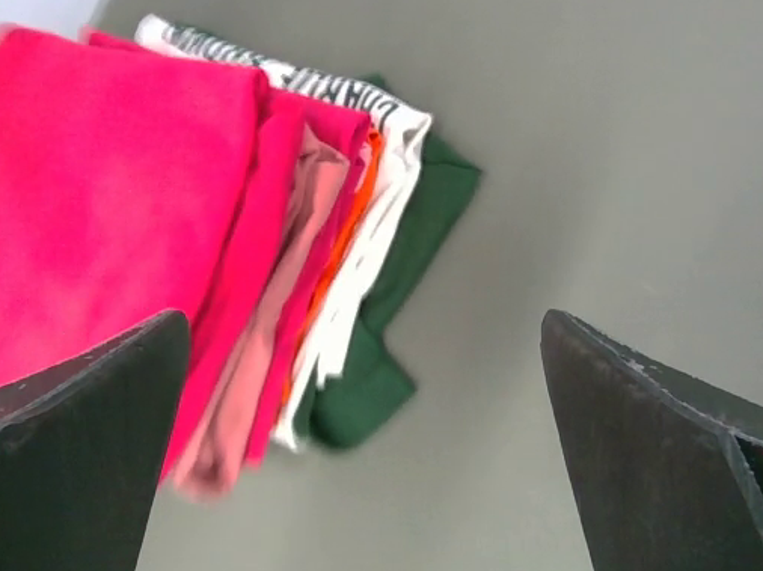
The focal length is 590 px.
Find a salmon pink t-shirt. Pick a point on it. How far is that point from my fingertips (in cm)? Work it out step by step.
Where the fingertips would meet: pixel (363, 323), depth ≈ 14.9 cm
Salmon pink t-shirt: pixel (252, 390), depth ≈ 30.9 cm
Ahead = object depth - fingertip depth = 30.9 - 14.9 = 16.0 cm
Right of the fingertips ≈ -6.2 cm
Down from the fingertips ≈ 5.7 cm
Distance = √(ahead² + right² + down²) = √(16.0² + (-6.2)² + 5.7²) = 18.1 cm
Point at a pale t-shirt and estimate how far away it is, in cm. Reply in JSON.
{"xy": [382, 170], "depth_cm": 35.5}
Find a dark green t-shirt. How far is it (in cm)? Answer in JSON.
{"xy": [359, 390], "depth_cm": 35.2}
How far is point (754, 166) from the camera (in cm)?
31.2
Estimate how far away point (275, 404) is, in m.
0.331
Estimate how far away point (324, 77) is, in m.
0.408
